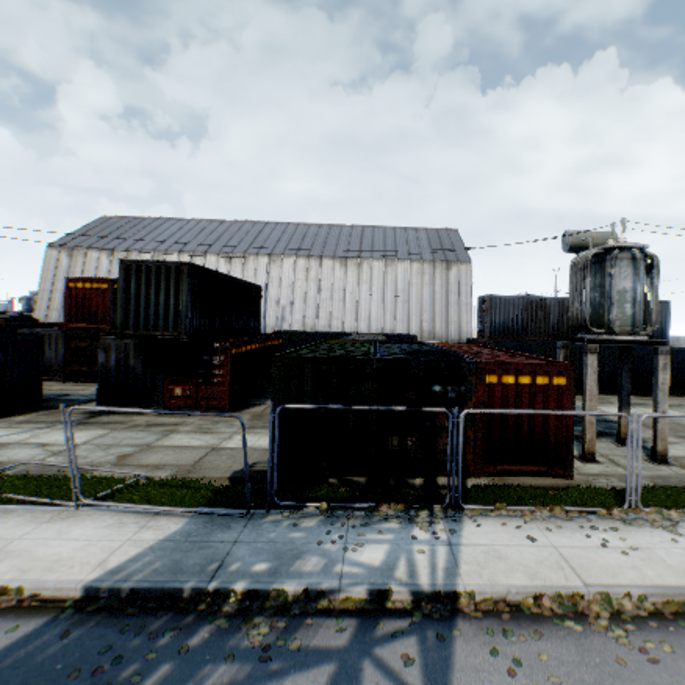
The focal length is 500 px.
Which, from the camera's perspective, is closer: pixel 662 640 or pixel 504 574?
pixel 662 640

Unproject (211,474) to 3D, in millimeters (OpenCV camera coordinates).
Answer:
(-3175, 3245, 13113)

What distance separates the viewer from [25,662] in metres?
6.52

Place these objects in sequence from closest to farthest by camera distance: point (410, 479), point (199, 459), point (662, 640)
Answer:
point (662, 640)
point (410, 479)
point (199, 459)

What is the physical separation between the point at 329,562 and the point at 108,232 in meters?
64.7

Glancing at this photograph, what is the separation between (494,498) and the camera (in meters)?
11.4

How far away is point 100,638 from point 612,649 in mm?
6515

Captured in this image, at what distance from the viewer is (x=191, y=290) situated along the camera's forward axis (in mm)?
20104

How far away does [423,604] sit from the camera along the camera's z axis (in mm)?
7436

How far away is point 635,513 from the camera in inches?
394

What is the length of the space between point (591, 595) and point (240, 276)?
176 feet

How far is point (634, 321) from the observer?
14.0 m

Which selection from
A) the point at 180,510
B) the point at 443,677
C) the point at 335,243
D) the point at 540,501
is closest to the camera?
the point at 443,677

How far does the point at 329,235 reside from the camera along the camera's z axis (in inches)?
2520

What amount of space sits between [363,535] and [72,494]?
6495 mm

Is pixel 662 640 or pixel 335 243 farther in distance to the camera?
pixel 335 243

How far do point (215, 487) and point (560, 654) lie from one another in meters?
8.22

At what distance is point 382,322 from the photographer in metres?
55.3

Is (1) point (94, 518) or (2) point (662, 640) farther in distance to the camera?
(1) point (94, 518)

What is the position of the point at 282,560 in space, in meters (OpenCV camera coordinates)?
(-0.93, 3.51, 8.49)

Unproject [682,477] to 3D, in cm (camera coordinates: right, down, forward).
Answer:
(917, 363, 1277)

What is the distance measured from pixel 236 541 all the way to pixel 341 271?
4907 centimetres

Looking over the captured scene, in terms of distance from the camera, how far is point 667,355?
13.9 meters
